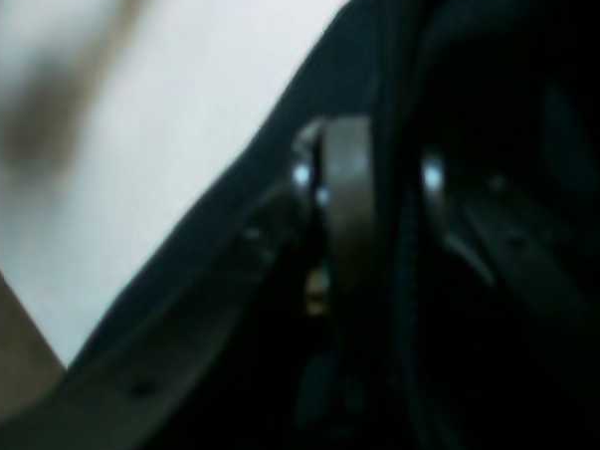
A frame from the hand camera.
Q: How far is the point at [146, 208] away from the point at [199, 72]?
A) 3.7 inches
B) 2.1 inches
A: B) 2.1 inches
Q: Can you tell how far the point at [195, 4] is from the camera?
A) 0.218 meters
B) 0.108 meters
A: A) 0.218 meters
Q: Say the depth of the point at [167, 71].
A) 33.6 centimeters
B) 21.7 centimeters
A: B) 21.7 centimeters
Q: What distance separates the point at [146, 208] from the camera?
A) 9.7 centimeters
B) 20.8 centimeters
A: B) 20.8 centimeters
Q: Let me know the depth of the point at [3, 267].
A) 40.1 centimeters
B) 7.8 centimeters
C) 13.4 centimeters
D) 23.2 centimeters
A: D) 23.2 centimeters
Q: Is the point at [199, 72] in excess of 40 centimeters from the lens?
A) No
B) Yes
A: A) No
